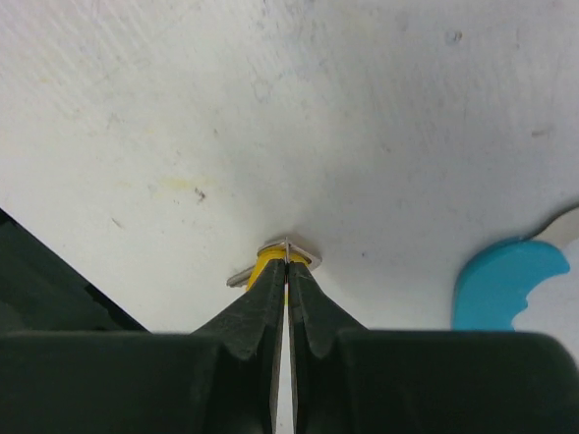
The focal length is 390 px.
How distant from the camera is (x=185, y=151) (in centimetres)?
13.9

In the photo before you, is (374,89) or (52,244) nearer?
(374,89)

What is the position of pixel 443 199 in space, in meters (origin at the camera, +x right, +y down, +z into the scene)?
(0.052, -0.006, 0.129)

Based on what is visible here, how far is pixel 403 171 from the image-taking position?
0.410ft

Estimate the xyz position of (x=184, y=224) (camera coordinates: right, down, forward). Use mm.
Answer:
(-45, 3, 167)

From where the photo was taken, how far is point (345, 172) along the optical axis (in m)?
0.13

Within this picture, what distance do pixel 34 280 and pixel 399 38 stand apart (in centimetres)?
24.4

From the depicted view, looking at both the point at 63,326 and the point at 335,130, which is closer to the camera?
the point at 335,130

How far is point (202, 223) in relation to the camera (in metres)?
0.16

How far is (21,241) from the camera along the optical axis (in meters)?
0.21

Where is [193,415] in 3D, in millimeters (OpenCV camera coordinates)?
(-7, 15, 29)

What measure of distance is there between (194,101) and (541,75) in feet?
0.32

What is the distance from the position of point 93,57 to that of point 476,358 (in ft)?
0.43

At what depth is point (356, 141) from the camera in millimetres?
121

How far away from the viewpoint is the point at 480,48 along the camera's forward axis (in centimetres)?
9.6

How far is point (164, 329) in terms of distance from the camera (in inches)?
9.49

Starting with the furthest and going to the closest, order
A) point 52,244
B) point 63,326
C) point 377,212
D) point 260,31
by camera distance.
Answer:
1. point 63,326
2. point 52,244
3. point 377,212
4. point 260,31

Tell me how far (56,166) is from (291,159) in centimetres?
10.0

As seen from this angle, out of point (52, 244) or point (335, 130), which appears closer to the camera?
point (335, 130)

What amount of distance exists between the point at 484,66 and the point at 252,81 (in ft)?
0.21

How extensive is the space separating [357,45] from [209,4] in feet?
0.13

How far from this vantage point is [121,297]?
0.736ft

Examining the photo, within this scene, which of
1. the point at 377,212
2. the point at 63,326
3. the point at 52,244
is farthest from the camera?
the point at 63,326
